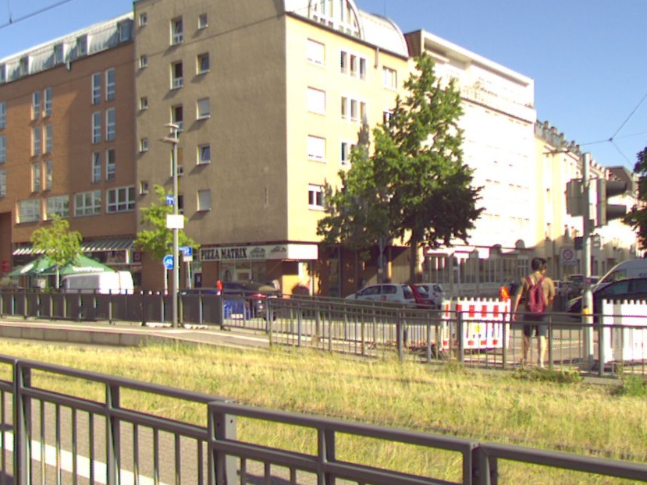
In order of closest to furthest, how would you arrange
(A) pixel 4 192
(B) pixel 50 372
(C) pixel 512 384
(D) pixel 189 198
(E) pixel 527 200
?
(C) pixel 512 384 → (B) pixel 50 372 → (D) pixel 189 198 → (A) pixel 4 192 → (E) pixel 527 200

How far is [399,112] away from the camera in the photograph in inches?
1846

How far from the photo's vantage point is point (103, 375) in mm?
11689

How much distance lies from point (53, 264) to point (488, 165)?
3647 cm

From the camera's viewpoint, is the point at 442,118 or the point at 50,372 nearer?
the point at 50,372

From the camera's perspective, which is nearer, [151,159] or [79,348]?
[79,348]

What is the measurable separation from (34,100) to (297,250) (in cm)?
2918

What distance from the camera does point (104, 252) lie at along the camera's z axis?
173 feet

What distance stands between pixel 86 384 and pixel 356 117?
3905 centimetres

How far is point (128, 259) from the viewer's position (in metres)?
51.2

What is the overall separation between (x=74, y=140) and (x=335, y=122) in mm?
21146

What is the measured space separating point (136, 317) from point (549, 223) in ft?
197

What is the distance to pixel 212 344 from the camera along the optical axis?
15421 millimetres

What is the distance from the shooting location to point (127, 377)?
12.0m

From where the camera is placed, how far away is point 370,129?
4968cm

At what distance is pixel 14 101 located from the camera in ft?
201

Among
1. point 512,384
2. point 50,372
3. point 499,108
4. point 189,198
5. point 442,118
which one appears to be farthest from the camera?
point 499,108

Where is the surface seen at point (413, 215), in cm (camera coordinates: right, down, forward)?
(477, -141, 4306)

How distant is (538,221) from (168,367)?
207 feet

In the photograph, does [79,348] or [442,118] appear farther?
[442,118]

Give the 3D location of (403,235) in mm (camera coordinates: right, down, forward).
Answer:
(4597, -363, 46020)

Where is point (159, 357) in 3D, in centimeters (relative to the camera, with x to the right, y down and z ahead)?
(-312, 212, 1449)

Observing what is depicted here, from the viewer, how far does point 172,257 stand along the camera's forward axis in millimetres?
38545
